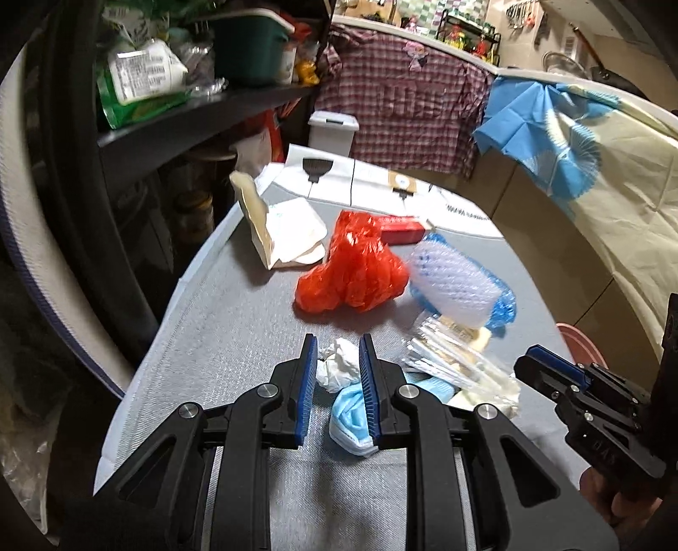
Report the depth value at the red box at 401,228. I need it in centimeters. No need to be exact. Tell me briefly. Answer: The red box at 401,228 sits 33cm from the camera.
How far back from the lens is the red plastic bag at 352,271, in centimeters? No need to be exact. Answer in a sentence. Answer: The red plastic bag at 352,271 is at a depth of 20cm.
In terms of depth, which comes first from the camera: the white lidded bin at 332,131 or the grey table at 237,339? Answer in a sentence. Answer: Looking at the white lidded bin at 332,131 and the grey table at 237,339, the camera sits closer to the grey table.
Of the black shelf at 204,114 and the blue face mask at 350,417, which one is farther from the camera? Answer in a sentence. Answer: Between the blue face mask at 350,417 and the black shelf at 204,114, the one lying at greater depth is the black shelf.
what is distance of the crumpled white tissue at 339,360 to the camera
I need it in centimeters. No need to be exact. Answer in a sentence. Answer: From the viewpoint of this photo, the crumpled white tissue at 339,360 is 16cm away.
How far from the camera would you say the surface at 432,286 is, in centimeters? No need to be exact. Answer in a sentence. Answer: The camera sees the surface at 432,286 at a depth of 21cm.
